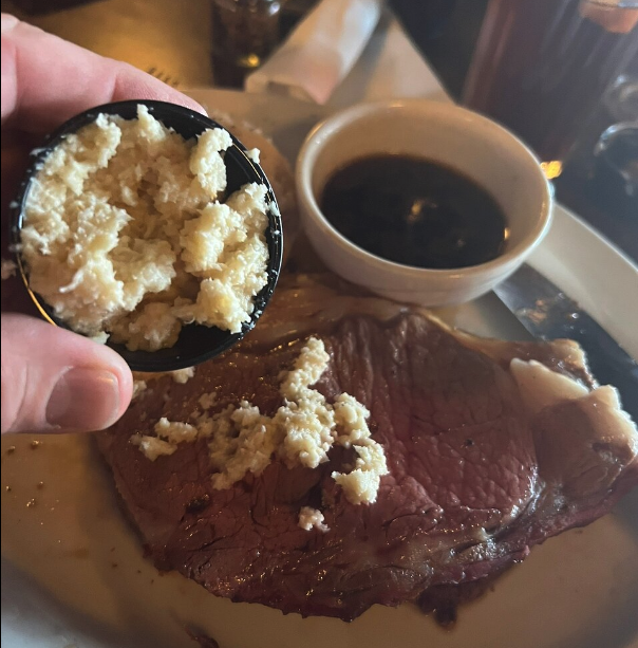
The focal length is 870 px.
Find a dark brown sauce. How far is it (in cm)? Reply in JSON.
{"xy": [415, 211], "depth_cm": 31.3}
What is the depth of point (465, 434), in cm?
27.4
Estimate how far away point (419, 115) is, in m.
0.314
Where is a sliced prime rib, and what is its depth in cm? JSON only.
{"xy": [433, 439], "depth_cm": 27.3}
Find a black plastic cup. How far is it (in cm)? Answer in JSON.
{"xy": [237, 178], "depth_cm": 22.6}
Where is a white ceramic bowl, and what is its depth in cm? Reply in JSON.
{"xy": [446, 148], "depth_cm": 31.8}
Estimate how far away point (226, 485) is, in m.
0.255
